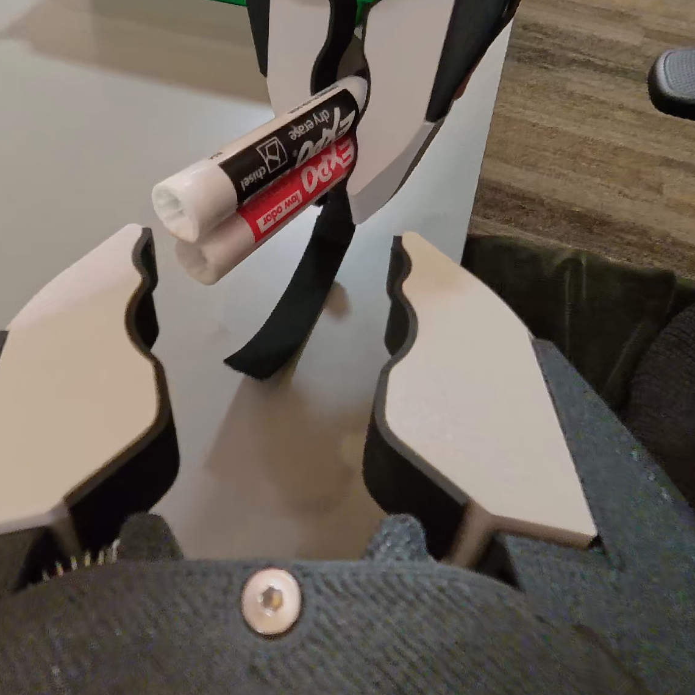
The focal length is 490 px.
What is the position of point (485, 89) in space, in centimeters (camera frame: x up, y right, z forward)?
(20.7, 10.8, 38.0)

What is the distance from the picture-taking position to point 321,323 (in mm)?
252

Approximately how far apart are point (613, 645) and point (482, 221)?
1341mm

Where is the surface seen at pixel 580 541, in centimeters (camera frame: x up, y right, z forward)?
(-2.2, 2.7, 6.9)

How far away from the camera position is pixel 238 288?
253mm

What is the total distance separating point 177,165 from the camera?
288 mm

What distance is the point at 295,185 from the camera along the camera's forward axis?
6.07 inches

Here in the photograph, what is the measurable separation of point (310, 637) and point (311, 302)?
208 millimetres

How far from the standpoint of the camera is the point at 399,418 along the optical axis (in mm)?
79

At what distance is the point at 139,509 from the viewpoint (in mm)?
74

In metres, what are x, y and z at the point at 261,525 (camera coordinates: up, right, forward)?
(-0.068, -0.036, 0.204)

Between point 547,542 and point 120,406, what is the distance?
0.199ft

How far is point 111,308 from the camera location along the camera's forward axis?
0.091m

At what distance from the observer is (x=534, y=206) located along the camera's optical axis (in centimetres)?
136.8

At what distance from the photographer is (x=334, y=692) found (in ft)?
0.164
